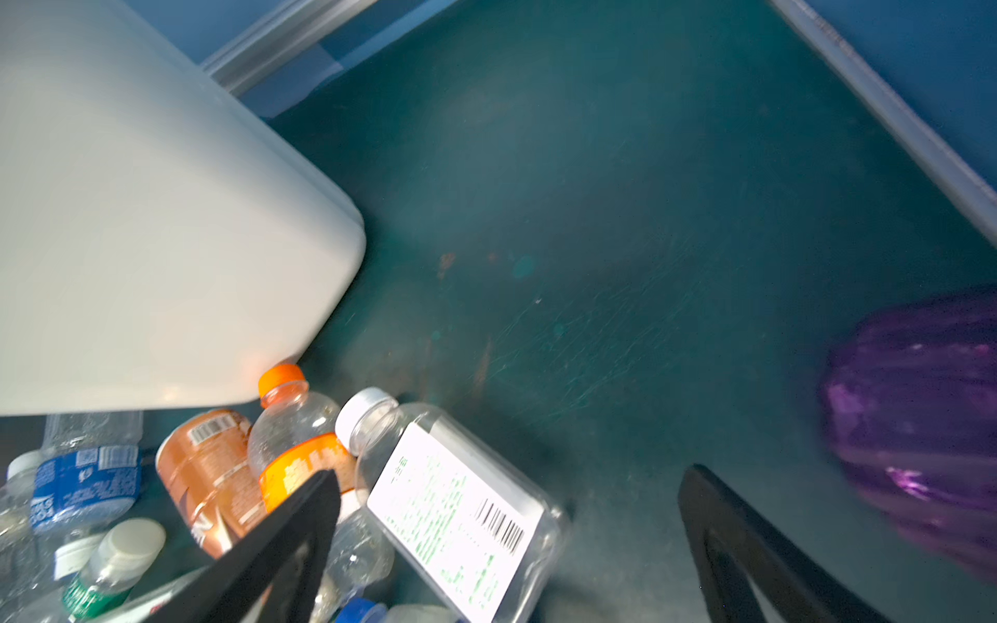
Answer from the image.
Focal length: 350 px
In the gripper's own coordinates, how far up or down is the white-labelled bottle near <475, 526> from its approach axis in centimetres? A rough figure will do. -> 10 centimetres down
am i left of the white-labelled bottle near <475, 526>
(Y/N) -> N
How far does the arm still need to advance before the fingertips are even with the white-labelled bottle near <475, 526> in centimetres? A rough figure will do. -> 5 centimetres
